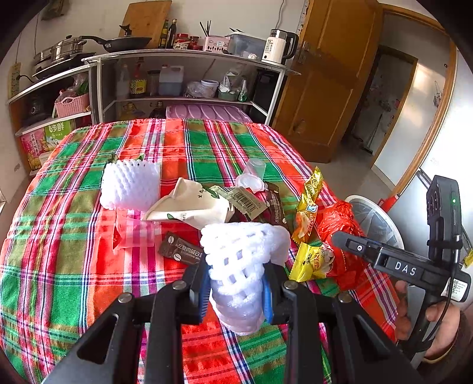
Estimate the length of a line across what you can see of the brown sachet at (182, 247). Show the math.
True span ≈ 2.3 cm
Edges: (176, 261), (186, 240)
Span in pixels = sqrt((186 - 176)^2 + (261 - 240)^2) = 23 px
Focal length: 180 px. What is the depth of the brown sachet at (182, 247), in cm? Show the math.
Depth = focal length * true span / span in pixels = 180 * 2.3 / 23 = 18.0 cm
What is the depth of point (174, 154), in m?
0.298
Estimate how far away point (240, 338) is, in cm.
12.7
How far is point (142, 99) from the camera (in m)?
0.916
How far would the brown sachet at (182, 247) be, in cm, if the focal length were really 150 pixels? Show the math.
Depth = focal length * true span / span in pixels = 150 * 2.3 / 23 = 15.0 cm
